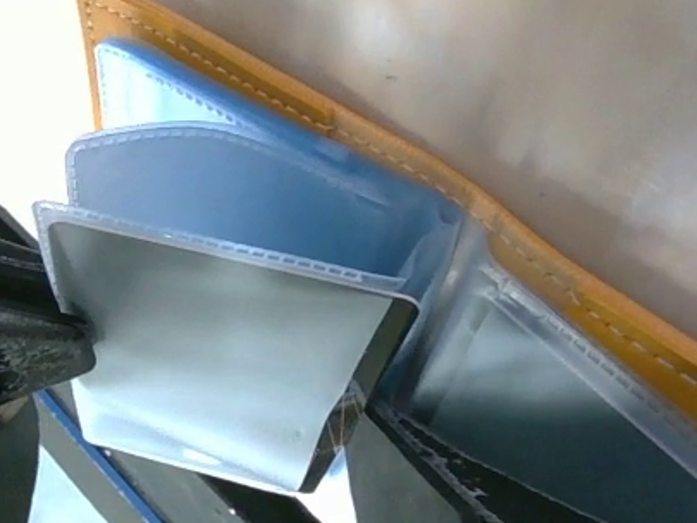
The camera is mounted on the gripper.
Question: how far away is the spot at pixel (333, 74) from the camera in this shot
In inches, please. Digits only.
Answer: 4.7

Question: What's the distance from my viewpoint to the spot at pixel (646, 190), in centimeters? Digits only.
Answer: 9.6

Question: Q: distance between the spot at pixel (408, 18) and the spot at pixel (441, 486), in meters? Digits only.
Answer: 0.062

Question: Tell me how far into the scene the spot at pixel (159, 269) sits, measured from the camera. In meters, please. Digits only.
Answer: 0.106

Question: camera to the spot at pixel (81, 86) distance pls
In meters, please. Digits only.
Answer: 0.169

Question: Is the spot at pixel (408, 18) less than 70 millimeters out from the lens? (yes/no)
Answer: No

